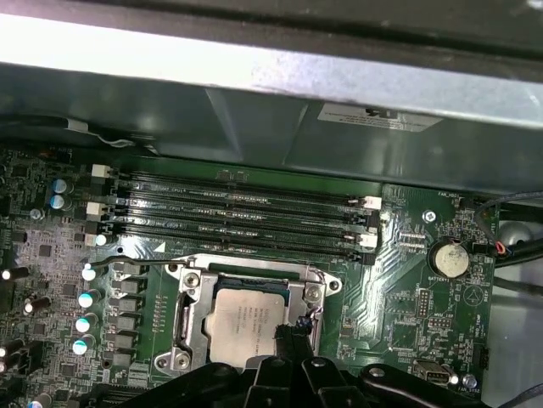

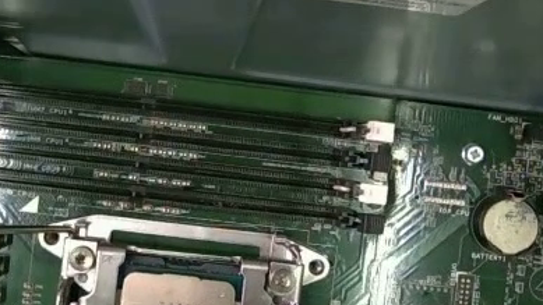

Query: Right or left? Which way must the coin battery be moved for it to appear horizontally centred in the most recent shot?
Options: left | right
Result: left
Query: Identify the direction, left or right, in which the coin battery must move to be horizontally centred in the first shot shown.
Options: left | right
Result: left
